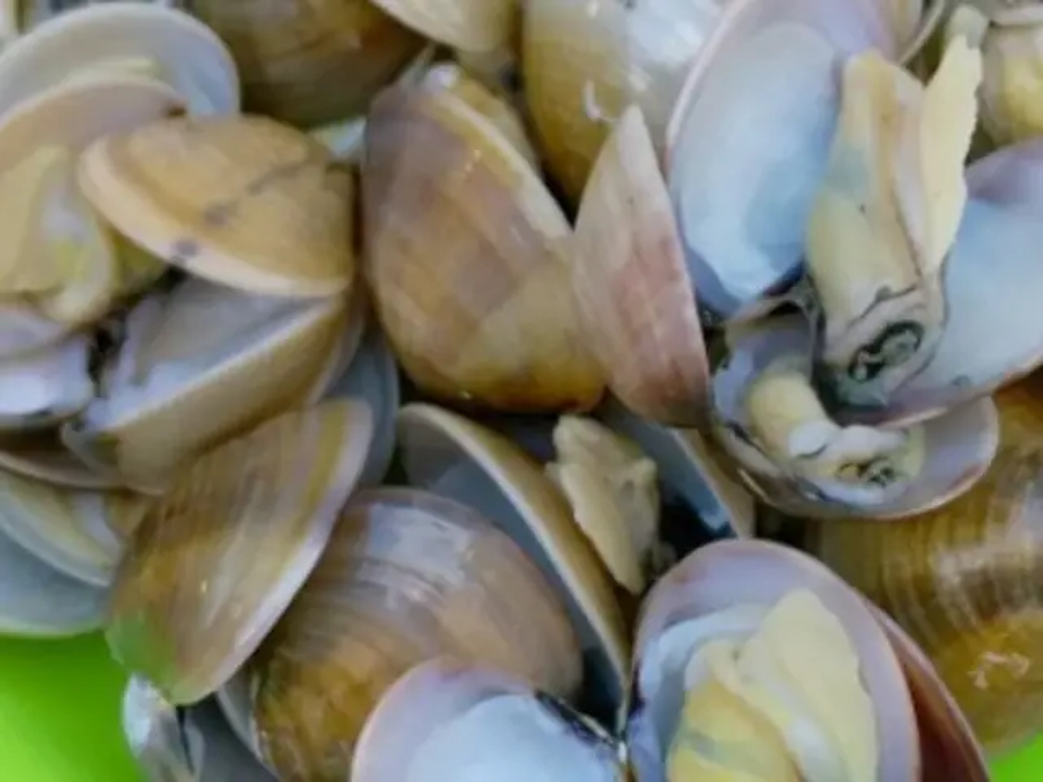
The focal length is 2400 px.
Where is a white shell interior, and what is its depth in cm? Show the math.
Position in the image: (377, 395)
Endpoints: (367, 329), (380, 483)
Span in pixels = √((380 - 367)² + (483 - 329)²) = 155 px
True span ≈ 2.0 cm
Distance from the camera = focal length × true span / span in pixels = 2400 × 2.0 / 155 = 31.0 cm
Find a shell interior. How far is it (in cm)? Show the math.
Position in the image: (525, 522)
Endpoints: (421, 404), (623, 691)
Span in pixels = √((623 - 421)² + (691 - 404)²) = 351 px
True span ≈ 4.1 cm
Distance from the camera = focal length × true span / span in pixels = 2400 × 4.1 / 351 = 28.0 cm
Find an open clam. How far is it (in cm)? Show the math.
Position in the image: (470, 259)
Endpoints: (398, 90), (535, 409)
Span in pixels = √((535 - 398)² + (409 - 90)²) = 347 px
True span ≈ 4.1 cm
Distance from the camera = focal length × true span / span in pixels = 2400 × 4.1 / 347 = 28.4 cm
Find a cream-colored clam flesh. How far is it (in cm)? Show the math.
Position in the image: (888, 220)
Endpoints: (859, 403), (957, 38)
Span in pixels = √((957 - 859)² + (403 - 38)²) = 378 px
True span ≈ 4.2 cm
Distance from the camera = focal length × true span / span in pixels = 2400 × 4.2 / 378 = 26.7 cm
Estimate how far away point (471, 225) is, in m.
0.28
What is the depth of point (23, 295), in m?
0.29
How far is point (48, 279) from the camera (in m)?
0.29
